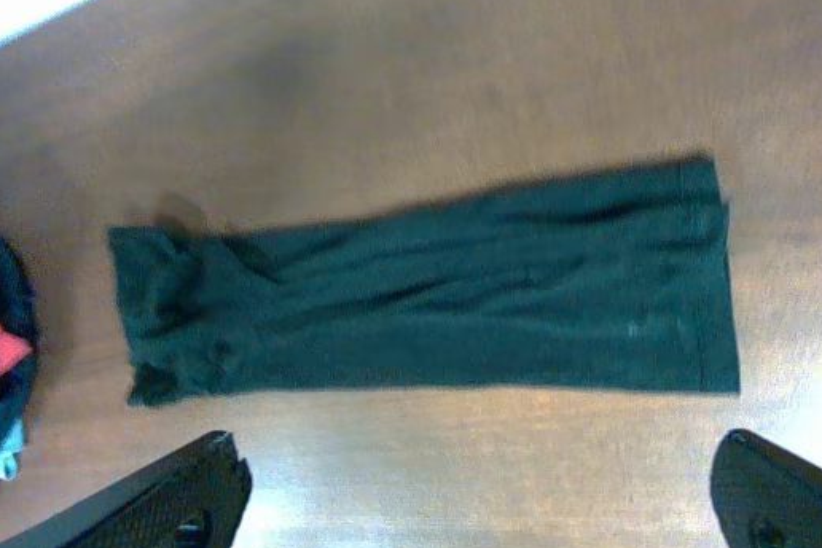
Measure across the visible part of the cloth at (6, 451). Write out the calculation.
Real size ~ 6.6 cm
Endpoints: (1, 478), (12, 423)
Apparent size = sqrt((12 - 1)**2 + (478 - 423)**2) = 56 px
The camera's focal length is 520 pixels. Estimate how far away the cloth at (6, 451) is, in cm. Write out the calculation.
Depth = focal length * real size / apparent size = 520 * 6.6 / 56 = 61.3 cm
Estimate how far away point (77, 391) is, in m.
0.562
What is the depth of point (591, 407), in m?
0.380
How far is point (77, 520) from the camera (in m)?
0.061
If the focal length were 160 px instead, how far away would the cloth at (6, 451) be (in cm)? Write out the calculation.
Depth = focal length * real size / apparent size = 160 * 6.6 / 56 = 18.9 cm
